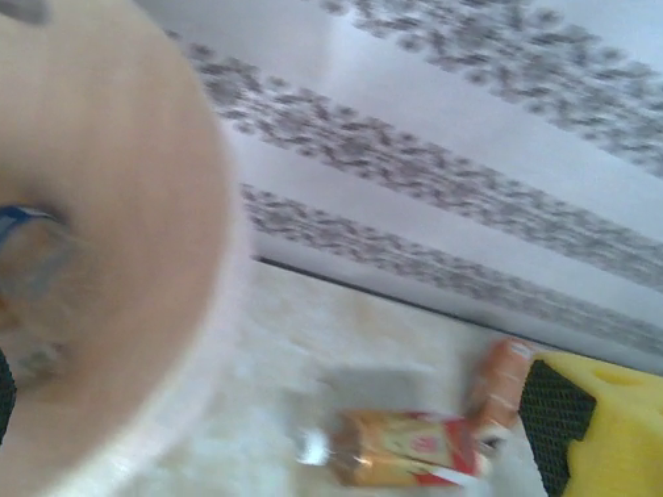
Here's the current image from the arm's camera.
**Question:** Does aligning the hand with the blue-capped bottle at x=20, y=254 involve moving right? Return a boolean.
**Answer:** false

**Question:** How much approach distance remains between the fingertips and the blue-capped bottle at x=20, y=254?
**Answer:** 229 millimetres

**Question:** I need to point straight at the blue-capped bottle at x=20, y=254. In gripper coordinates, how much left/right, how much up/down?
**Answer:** left by 169 millimetres and down by 127 millimetres

